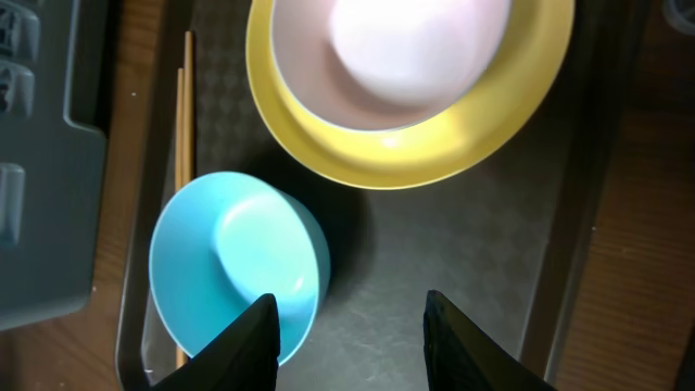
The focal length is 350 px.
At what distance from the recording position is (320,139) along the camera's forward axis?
228mm

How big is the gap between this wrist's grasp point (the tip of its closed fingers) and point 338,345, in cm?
15.1

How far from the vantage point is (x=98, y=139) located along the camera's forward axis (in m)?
0.296

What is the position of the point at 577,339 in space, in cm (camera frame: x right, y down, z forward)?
(12.4, 7.7, 18.6)

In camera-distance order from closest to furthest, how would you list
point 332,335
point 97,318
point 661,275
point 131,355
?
point 661,275 → point 332,335 → point 131,355 → point 97,318

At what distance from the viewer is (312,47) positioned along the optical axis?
0.215m

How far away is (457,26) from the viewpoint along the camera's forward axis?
0.653 ft

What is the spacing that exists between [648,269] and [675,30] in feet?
0.385

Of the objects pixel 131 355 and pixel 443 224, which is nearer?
pixel 443 224

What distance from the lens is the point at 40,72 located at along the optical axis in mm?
253

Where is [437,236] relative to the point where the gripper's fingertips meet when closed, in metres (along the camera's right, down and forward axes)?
(0.055, -0.010, 0.114)

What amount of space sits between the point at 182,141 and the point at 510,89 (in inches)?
8.97

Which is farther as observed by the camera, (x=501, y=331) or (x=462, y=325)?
(x=501, y=331)

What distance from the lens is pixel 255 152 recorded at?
25.0 centimetres

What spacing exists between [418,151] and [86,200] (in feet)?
0.914

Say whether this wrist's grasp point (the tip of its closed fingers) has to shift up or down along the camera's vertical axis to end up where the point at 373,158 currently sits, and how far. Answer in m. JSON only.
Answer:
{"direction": "up", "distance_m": 0.057}

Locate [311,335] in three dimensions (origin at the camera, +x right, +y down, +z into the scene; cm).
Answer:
(-2.2, 9.5, 23.8)

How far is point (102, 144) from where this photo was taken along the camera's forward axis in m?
0.299

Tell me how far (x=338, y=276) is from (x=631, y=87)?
19.1 centimetres

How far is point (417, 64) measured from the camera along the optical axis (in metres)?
0.208

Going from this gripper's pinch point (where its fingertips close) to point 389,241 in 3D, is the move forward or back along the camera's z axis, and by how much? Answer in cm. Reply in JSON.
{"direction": "forward", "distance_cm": 12.4}

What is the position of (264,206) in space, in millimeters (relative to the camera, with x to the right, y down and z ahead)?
(-56, 9, 246)

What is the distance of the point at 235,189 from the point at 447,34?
0.160 meters

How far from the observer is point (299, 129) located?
0.753ft

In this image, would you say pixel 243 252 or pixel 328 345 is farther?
pixel 243 252

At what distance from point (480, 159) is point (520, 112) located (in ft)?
0.103

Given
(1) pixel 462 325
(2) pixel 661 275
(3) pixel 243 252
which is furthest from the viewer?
(3) pixel 243 252
